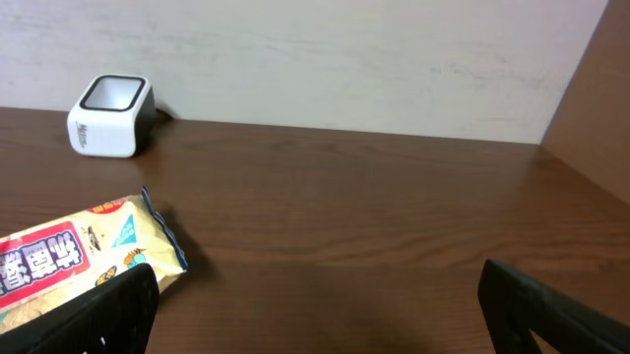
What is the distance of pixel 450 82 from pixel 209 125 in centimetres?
46.0

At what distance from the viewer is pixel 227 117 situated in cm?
60.5

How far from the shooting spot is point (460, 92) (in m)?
0.61

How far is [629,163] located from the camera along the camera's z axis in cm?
51.0

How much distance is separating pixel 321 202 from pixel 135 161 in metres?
0.27

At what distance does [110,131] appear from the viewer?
435 mm

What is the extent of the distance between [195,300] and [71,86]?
50.3cm

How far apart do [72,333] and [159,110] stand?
1.957 ft

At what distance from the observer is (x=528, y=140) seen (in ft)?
2.22

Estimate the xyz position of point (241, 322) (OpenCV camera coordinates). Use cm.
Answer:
(-5.8, 12.1, 26.2)

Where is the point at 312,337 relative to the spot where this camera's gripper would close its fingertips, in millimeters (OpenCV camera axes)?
(1, 96, 162)

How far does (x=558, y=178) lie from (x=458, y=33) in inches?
12.19

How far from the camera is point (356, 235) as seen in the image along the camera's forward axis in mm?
369

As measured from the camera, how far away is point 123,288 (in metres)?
0.08

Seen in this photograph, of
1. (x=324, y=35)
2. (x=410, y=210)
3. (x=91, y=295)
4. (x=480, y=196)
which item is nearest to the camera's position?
(x=91, y=295)

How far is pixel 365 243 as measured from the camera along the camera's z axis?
1.178ft

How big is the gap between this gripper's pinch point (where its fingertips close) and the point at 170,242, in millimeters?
208

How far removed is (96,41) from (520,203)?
2.351 ft

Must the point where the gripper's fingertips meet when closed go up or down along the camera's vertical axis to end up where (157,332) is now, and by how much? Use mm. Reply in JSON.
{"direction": "down", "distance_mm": 87}

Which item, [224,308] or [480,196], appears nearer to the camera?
[224,308]

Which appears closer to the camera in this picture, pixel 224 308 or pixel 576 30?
pixel 224 308

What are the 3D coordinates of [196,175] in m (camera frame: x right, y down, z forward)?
(-0.160, 0.000, 0.442)

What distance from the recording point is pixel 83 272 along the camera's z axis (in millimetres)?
233

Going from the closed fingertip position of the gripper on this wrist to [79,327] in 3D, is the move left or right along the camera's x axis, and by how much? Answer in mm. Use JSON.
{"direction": "left", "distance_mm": 46}

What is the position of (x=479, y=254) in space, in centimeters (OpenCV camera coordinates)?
(19.2, 9.0, 36.4)

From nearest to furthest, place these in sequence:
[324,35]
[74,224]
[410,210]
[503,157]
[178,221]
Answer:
[74,224] → [178,221] → [410,210] → [324,35] → [503,157]

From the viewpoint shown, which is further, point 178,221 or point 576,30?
point 576,30
